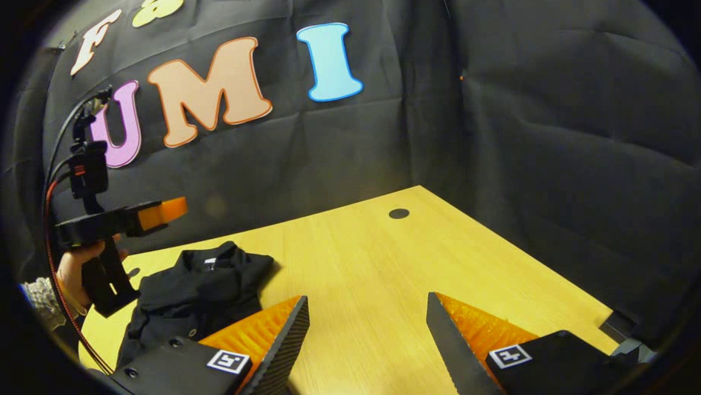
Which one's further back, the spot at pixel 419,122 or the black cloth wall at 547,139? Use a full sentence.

Measured from the camera, the farther of the spot at pixel 419,122 and the black cloth wall at 547,139 is the spot at pixel 419,122.

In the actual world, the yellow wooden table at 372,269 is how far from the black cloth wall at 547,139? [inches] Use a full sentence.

The straight-line distance between the yellow wooden table at 372,269 and the black cloth wall at 547,139 is 26.0 inches.

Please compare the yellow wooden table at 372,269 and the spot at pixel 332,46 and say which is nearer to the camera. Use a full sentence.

From the camera's viewpoint, the closer of the yellow wooden table at 372,269 and the spot at pixel 332,46 is the yellow wooden table at 372,269.

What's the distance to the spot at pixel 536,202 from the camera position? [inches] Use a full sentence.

The camera is separated from the spot at pixel 536,202 by 26.2 inches.

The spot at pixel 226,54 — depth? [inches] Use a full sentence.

The z-distance from the camera to the spot at pixel 226,54 is 22.0 inches.

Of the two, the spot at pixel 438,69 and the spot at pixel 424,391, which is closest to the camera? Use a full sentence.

Of the spot at pixel 438,69 and the spot at pixel 424,391, the one in front from the camera's view is the spot at pixel 424,391.

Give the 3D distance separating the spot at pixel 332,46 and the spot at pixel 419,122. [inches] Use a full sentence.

The real-world distance between the spot at pixel 332,46 and the spot at pixel 419,122 is approximately 15.5 inches.

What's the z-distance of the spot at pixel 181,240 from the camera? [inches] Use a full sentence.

The scene depth at the spot at pixel 181,240 is 27.3 inches.

